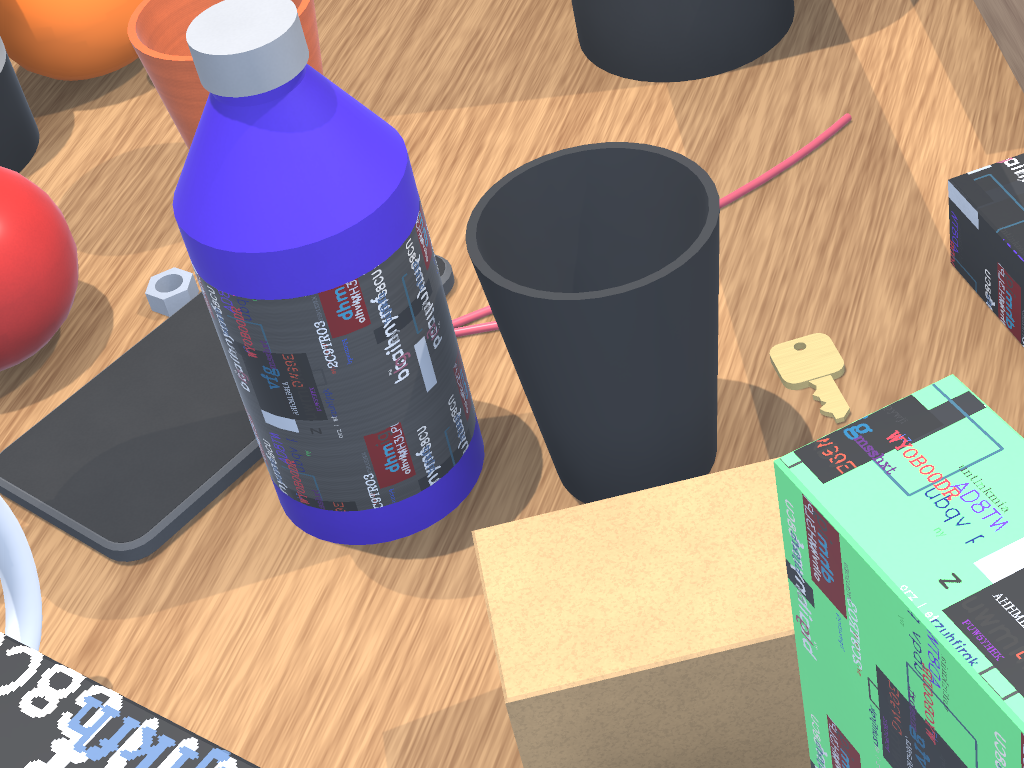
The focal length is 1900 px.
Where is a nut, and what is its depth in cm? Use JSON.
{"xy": [171, 291], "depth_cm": 68.4}
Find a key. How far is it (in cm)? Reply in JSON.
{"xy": [813, 371], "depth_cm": 60.0}
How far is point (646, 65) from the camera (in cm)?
74.0
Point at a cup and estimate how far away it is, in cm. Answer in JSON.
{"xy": [619, 345], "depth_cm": 51.8}
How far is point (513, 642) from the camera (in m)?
0.460
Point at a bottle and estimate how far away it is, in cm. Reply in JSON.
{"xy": [323, 286], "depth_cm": 51.7}
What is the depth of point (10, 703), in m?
0.260
